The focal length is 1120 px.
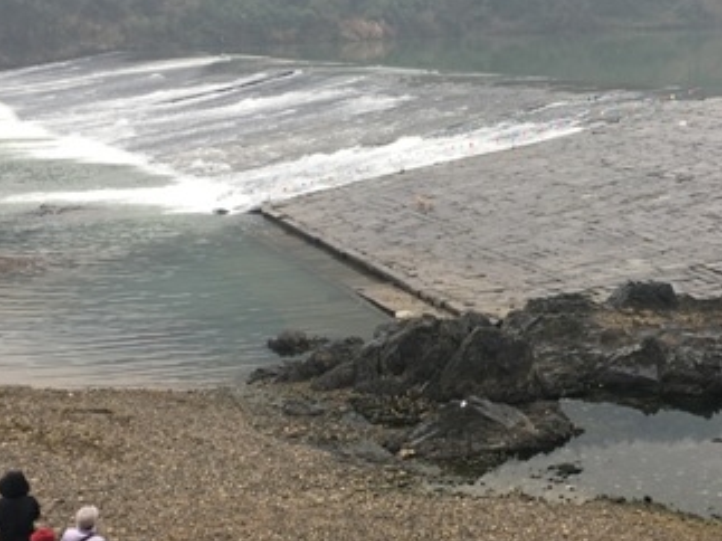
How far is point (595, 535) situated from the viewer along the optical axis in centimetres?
1327

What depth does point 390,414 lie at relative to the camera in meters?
18.4

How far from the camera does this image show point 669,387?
18761 mm

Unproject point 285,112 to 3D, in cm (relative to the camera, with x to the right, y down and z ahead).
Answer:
(-384, -808, 5777)

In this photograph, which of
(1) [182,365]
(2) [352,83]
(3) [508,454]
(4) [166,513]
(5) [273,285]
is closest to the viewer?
(4) [166,513]

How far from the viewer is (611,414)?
60.2 feet

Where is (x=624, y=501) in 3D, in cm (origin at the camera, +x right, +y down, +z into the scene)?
(361, 316, 1501)

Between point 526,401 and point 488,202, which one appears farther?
point 488,202

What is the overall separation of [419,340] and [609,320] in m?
4.26

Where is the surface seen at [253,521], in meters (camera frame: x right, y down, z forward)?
(-1.30, 3.08, 13.83)

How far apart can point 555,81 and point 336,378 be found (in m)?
41.9

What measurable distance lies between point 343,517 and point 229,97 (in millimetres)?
53908

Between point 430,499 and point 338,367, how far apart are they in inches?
221

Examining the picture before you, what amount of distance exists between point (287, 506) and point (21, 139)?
165 ft

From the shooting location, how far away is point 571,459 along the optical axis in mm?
16654

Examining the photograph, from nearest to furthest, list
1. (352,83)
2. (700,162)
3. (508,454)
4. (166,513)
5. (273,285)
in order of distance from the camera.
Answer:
(166,513) < (508,454) < (273,285) < (700,162) < (352,83)

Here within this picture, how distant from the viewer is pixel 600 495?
15.3 metres

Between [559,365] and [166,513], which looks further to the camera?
[559,365]

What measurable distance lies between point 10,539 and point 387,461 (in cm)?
705

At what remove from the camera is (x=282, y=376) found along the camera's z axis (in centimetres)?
2089

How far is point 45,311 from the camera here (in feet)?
89.2

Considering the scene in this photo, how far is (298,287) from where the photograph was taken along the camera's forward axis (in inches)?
1114

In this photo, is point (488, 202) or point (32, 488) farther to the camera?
point (488, 202)
